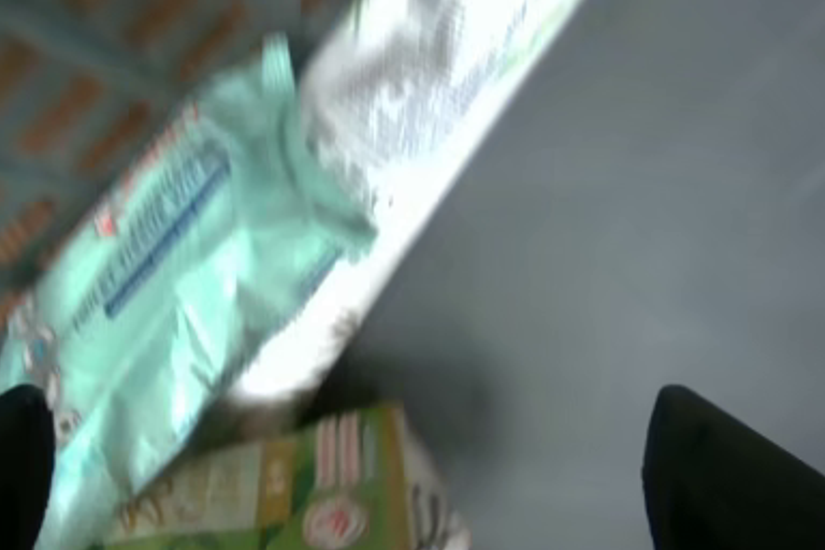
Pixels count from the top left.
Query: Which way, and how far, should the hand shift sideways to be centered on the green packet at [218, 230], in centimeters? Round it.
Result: left by 3
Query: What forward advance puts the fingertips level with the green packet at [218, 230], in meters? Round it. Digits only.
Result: 0.07
